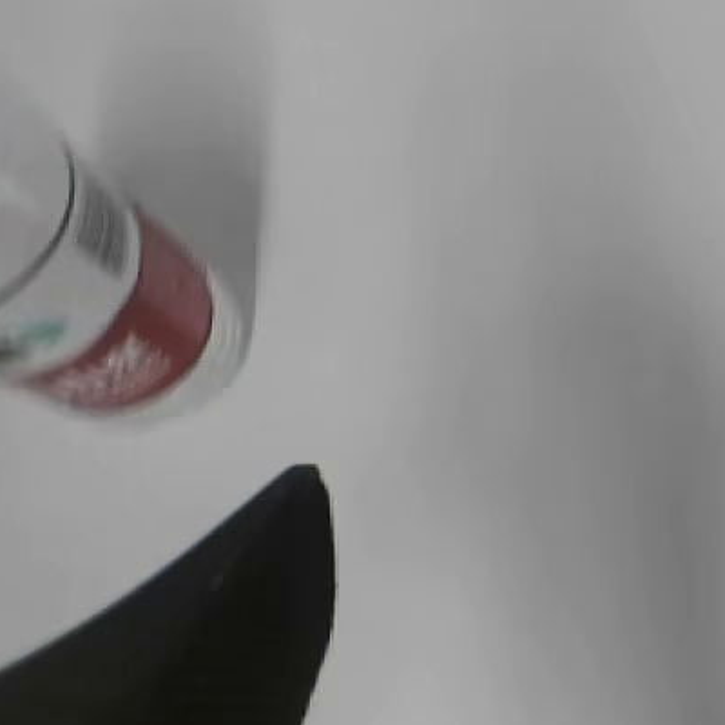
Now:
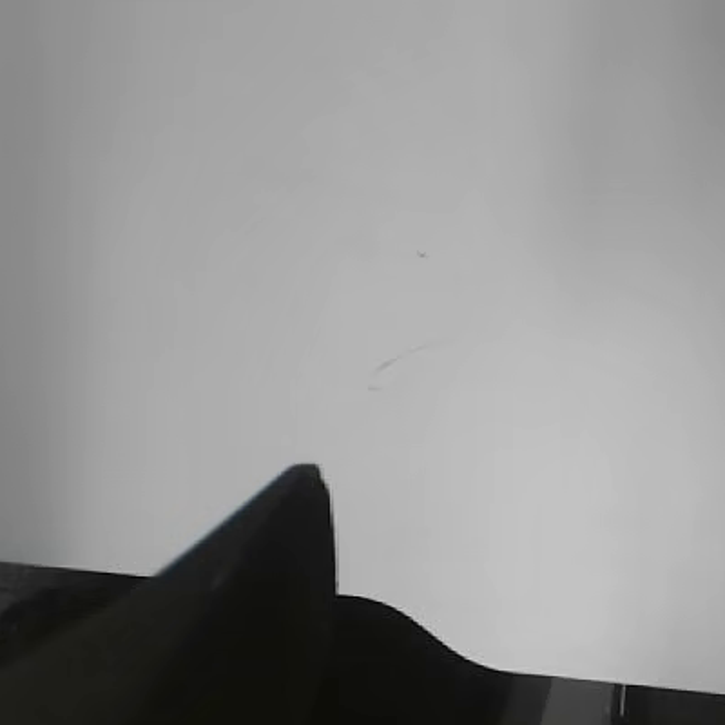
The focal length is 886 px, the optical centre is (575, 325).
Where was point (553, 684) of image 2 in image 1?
out of view
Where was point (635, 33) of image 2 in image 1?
[433, 459]
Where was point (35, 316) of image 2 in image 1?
out of view
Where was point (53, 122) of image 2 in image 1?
out of view
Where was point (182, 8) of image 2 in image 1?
out of view
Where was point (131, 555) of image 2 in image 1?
out of view
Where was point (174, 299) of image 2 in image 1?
out of view
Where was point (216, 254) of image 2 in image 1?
out of view
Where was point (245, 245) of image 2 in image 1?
out of view
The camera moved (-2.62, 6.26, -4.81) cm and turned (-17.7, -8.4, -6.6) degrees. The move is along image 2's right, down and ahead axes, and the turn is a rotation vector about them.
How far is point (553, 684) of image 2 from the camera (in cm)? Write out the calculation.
Same point in image 1: out of view, so can't triangulate
Depth: about 36.3 cm
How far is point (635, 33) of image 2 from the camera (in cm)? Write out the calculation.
Same point in image 1: (433, 459)
Lens distortion: small
Without the rotation = (433, 459) rotated by (17.7, 8.4, 6.6) degrees = (566, 174)
Parallax in y = 174 - 33 = 141 px
Pixels from centre = 174 - 325 = -151 px
Depth = (focal length * move down - pixels from centre * move ahead) / parallax = (886 * 6.26 - (-151) * (-4.81)) / 141 = (5546.36 - 726.31) / 141 = 4820.05 / 141 = 34.2 cm
